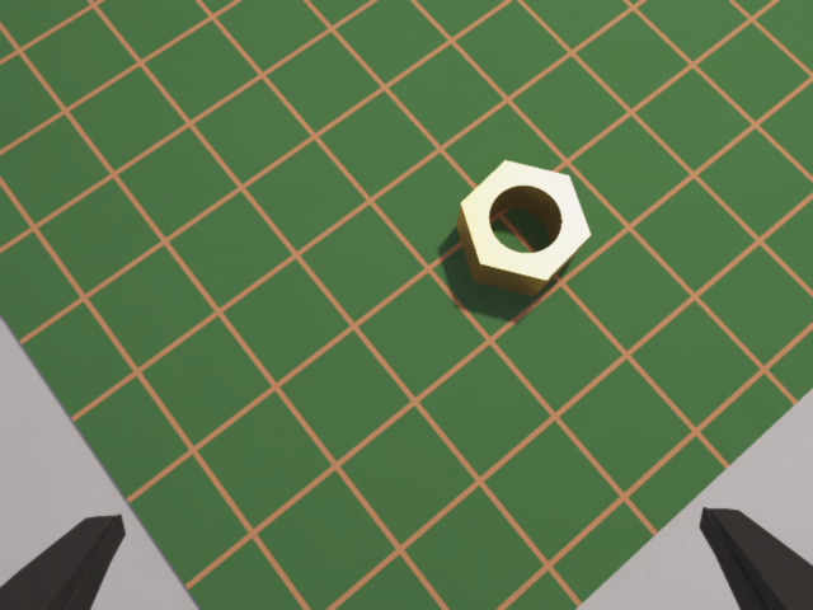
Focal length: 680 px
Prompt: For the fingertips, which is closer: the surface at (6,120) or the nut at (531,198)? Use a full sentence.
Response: Among the surface at (6,120) and the nut at (531,198), the end effector's fingertips are closer to the nut at (531,198).

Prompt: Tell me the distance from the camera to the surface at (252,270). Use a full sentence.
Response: Along the camera's viewing axis, the surface at (252,270) is 24.3 centimetres out.

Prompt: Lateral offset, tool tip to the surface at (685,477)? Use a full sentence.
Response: The left/right displacement of the surface at (685,477) relative to the tool tip is 9.2 centimetres right.

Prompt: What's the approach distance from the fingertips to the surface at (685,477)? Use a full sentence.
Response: Measured along the approach axis, the fingertips are short of the surface at (685,477) by 8.6 centimetres.

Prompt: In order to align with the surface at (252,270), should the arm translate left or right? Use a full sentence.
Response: Aligning the TCP with the surface at (252,270) requires a shift to the left.

